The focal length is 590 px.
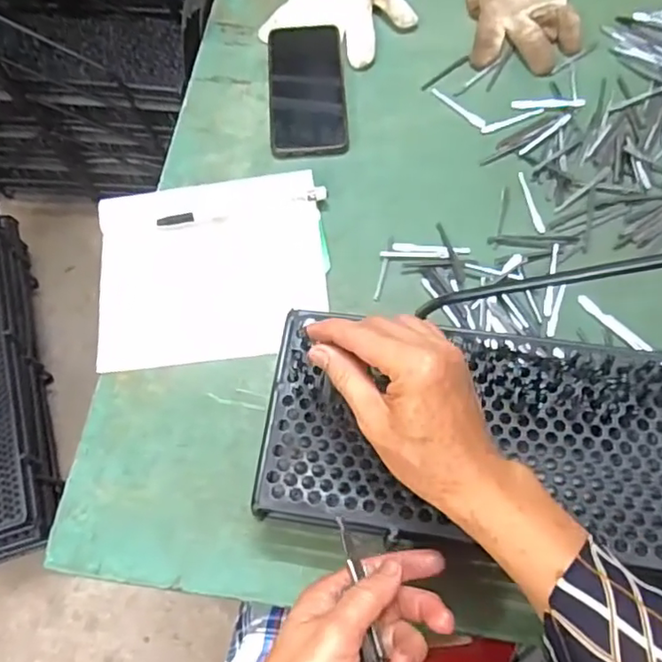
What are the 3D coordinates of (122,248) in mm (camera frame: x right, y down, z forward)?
(-184, -73, 522)

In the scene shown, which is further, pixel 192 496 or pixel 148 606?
pixel 148 606

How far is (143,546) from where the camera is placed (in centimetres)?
42.9

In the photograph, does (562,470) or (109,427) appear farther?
(109,427)

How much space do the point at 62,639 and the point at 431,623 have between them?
0.90 meters

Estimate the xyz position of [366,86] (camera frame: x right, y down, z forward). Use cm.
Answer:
(3.7, -25.3, 61.2)

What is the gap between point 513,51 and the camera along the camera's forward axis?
62.1 centimetres

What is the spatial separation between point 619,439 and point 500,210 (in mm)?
244

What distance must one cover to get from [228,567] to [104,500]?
108mm

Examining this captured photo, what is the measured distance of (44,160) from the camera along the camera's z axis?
3.988 feet

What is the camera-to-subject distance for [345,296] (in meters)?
0.51

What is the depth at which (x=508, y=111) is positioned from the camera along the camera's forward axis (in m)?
0.59

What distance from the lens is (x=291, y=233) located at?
1.778ft

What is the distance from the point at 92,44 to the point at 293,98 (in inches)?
24.26

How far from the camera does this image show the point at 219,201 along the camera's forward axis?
54.9cm

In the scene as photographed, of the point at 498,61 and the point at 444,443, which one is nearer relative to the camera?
the point at 444,443

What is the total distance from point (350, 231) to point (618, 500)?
1.004 feet

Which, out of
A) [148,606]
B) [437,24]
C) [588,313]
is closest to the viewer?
[588,313]

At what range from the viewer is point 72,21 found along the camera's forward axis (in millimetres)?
1084

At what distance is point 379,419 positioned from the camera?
1.061 ft

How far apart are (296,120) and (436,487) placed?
0.42 meters

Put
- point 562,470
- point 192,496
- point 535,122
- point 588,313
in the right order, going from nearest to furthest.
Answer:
1. point 562,470
2. point 192,496
3. point 588,313
4. point 535,122

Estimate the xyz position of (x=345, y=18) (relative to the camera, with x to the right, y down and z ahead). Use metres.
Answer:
(0.016, -0.339, 0.640)
